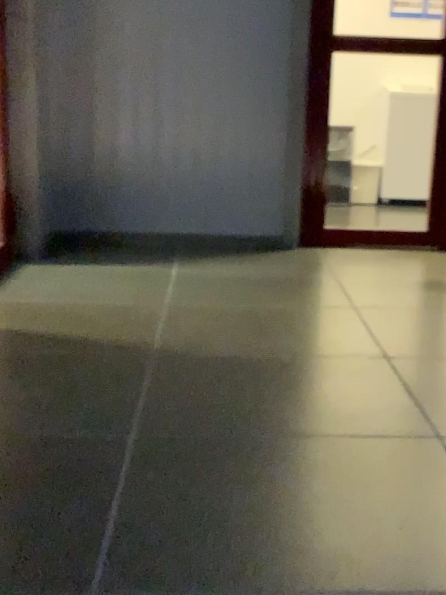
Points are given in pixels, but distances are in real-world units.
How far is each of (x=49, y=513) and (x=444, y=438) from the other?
0.94 metres

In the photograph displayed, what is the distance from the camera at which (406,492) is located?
1.80 meters

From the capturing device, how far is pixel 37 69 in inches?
174

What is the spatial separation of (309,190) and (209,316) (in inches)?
64.5

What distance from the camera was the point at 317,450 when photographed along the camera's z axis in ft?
6.62

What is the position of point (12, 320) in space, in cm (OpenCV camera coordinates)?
(-71, 8, 310)

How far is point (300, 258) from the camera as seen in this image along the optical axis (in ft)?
14.7

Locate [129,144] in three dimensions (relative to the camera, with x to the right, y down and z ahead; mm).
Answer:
(-475, -779, 4615)

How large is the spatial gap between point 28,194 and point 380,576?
127 inches

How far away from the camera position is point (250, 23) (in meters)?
4.48

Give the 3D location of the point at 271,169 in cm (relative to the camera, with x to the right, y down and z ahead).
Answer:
(25, -66, 463)

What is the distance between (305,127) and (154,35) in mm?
880

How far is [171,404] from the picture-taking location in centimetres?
229

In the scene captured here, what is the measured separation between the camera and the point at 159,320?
3.15 meters

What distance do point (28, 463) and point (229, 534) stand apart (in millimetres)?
512

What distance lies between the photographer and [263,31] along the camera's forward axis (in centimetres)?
449

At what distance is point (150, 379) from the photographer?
2.48 metres
